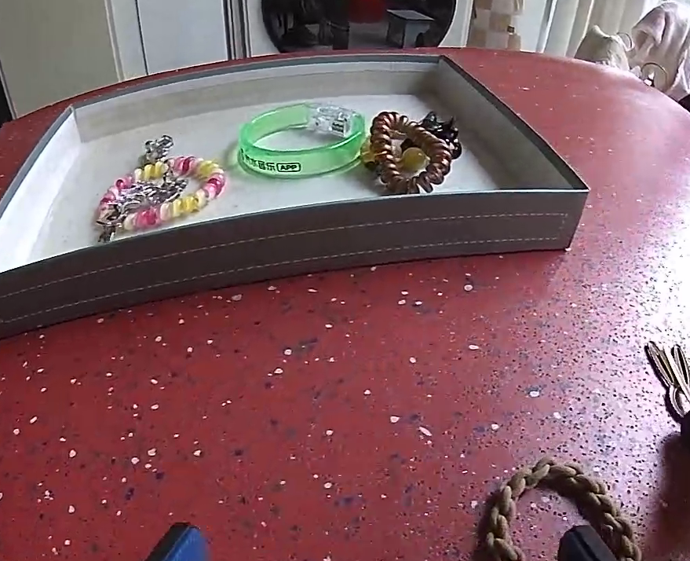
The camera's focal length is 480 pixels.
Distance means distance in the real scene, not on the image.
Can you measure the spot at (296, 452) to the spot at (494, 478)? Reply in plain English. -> That's roughly 0.065 m.
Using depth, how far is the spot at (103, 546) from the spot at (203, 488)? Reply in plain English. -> Just about 0.040 m.
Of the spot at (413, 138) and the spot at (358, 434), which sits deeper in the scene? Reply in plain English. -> Probably the spot at (413, 138).
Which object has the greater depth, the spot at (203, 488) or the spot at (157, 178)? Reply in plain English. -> Probably the spot at (157, 178).
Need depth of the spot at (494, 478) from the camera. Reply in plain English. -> 0.139 m.
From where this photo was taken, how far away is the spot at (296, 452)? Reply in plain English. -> Depth: 0.147 m.
